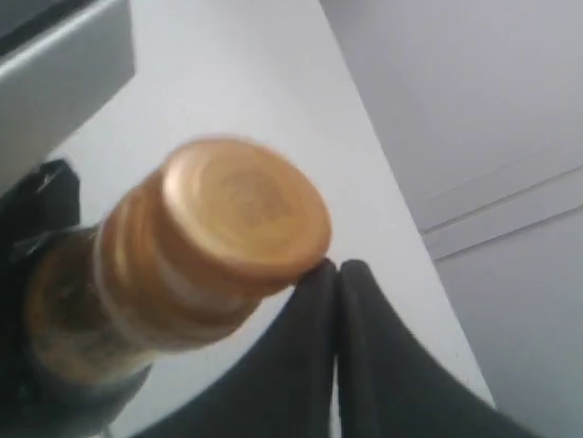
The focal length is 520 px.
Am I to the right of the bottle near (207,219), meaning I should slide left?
Yes.
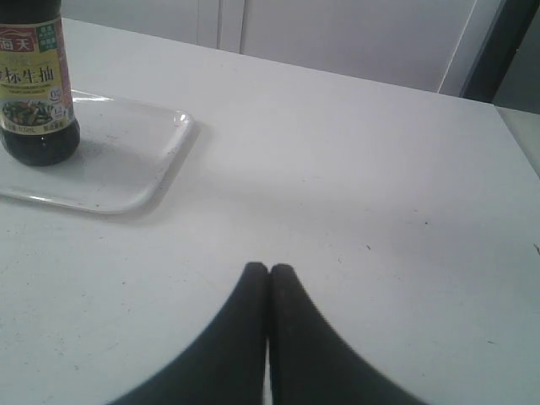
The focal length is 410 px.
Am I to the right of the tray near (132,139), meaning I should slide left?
Yes.
